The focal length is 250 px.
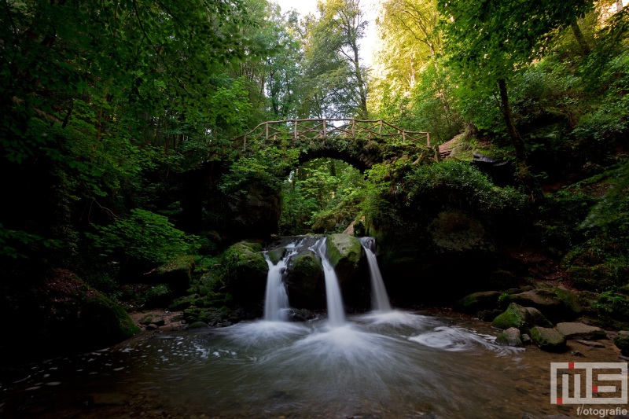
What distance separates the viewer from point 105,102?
5539 mm

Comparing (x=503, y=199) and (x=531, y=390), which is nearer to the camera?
(x=531, y=390)

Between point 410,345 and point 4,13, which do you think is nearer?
point 4,13

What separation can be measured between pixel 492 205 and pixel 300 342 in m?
6.31

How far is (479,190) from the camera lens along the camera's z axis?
23.2ft

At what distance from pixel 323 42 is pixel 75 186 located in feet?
60.2

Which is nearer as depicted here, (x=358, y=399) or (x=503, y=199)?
(x=358, y=399)

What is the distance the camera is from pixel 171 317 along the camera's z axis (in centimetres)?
635

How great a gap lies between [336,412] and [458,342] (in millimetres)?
3225

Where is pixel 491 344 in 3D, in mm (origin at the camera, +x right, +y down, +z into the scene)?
(3118, 2389, 4426)

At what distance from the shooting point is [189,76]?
340 cm

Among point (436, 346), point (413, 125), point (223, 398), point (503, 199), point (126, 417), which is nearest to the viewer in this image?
point (126, 417)

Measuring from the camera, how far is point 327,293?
7199 mm

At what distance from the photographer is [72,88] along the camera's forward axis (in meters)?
2.98

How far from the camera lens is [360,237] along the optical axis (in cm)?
909

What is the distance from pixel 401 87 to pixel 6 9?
20098mm

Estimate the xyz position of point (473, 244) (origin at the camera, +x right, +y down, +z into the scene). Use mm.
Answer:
(4307, 936, 6777)

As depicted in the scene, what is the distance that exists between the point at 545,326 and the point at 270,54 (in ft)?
21.7

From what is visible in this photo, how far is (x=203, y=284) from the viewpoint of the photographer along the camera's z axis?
794 cm

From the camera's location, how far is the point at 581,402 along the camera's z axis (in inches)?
104

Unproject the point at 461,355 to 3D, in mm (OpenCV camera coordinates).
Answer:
(2446, 2426, 4156)

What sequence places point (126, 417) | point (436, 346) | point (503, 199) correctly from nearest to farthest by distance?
point (126, 417)
point (436, 346)
point (503, 199)

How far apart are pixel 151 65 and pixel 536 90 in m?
11.9
